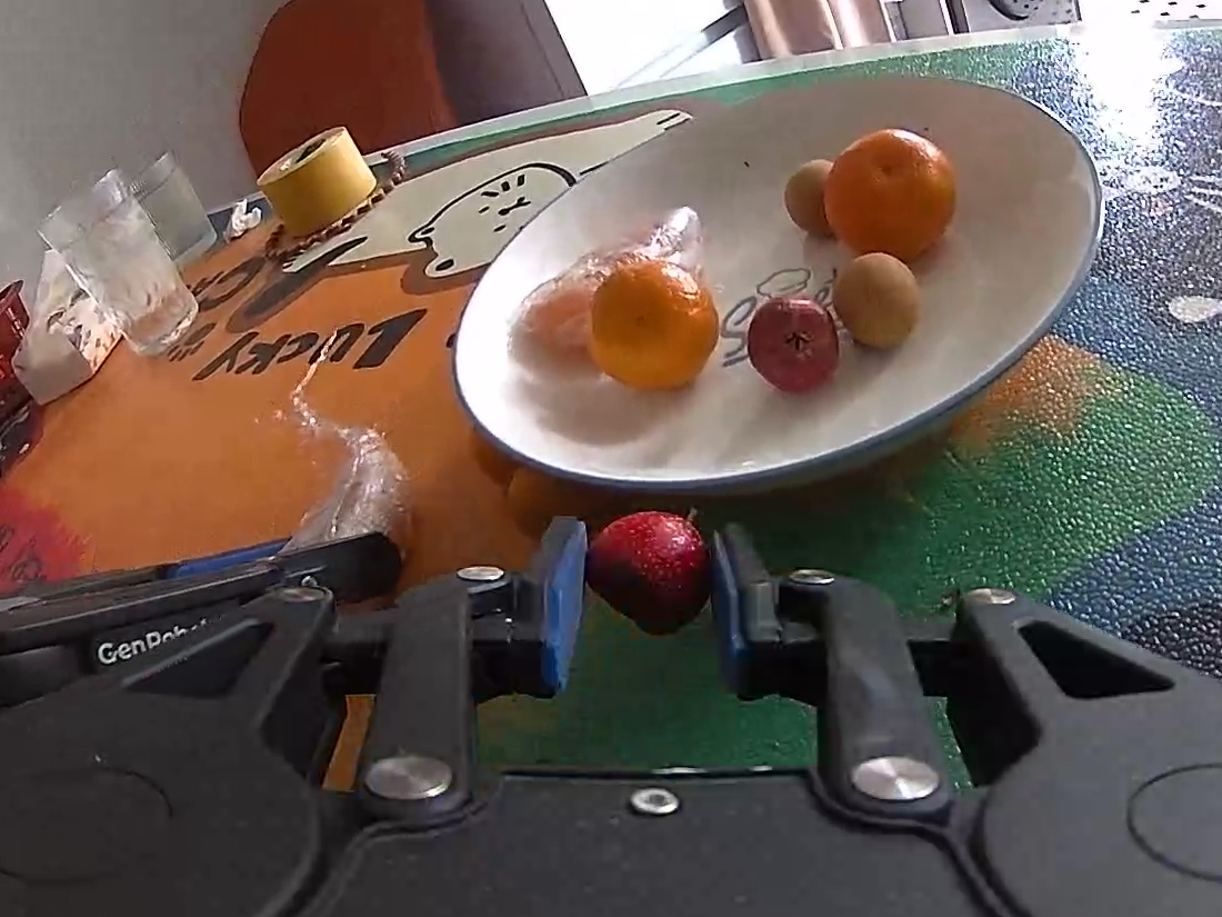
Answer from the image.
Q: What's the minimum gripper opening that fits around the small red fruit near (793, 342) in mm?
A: 26 mm
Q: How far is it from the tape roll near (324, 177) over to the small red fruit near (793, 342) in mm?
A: 443 mm
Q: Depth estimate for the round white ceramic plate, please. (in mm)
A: 222 mm
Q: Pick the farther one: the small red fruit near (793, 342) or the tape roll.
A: the tape roll
